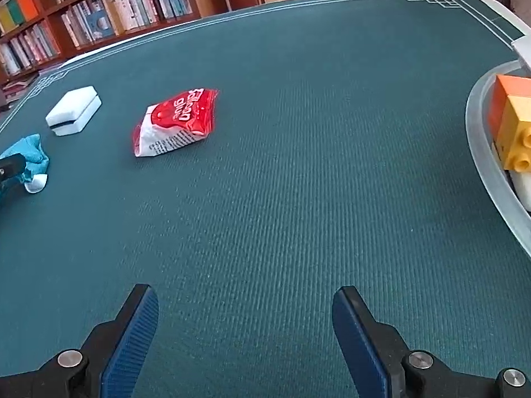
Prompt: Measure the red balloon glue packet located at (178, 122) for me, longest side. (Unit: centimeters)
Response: Somewhere around 7 centimeters.

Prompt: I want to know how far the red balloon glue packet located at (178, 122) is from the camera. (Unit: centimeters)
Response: It's about 24 centimeters away.

